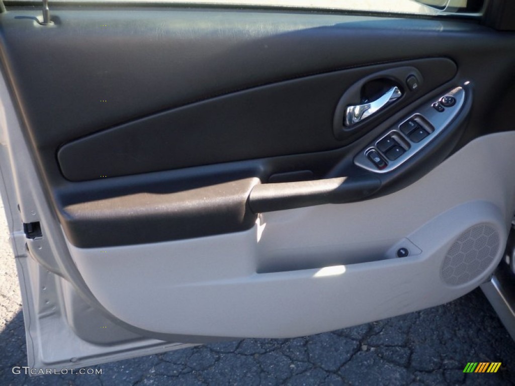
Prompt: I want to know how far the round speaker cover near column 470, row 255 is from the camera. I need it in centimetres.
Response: 164.1 cm

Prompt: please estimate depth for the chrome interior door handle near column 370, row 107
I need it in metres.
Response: 1.540 m

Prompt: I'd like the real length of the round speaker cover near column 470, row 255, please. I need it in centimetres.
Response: 15.2 cm

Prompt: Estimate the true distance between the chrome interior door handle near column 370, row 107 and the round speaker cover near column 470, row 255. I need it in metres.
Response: 0.381 m

